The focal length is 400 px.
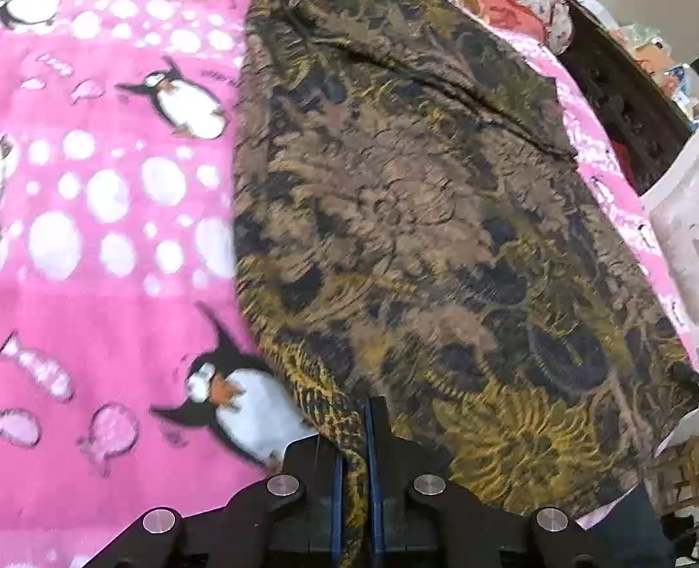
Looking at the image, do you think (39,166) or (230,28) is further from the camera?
(230,28)

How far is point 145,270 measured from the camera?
0.392 ft

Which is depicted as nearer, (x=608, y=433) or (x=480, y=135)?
(x=608, y=433)

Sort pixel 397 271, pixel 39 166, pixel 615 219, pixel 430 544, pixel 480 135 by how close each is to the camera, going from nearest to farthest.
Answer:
pixel 430 544
pixel 39 166
pixel 397 271
pixel 480 135
pixel 615 219

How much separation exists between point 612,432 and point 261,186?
235 millimetres

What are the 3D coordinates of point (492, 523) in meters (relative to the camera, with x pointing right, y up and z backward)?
(0.028, -0.047, -0.065)

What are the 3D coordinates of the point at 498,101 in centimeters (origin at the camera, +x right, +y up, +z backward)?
(15.2, 19.1, -36.0)

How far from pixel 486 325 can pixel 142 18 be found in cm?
25.9

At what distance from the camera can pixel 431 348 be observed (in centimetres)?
16.6

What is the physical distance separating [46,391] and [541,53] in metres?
0.86

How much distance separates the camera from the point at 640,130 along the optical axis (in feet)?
3.37

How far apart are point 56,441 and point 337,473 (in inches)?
3.04

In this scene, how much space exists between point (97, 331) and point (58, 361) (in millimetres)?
16

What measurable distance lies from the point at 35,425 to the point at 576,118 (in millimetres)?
722

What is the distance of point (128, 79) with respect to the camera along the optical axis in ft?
0.49

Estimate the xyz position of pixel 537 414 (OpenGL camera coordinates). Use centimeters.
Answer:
(9.4, -6.3, -17.4)

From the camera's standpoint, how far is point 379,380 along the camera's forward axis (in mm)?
145

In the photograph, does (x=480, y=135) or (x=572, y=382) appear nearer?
(x=572, y=382)

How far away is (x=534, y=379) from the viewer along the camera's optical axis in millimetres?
186

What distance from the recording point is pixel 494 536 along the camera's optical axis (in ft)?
0.20

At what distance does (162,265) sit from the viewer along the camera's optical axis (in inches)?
4.89

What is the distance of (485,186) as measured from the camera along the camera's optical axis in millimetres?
259

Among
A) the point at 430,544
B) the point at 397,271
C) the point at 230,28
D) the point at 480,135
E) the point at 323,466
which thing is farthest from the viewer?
the point at 480,135
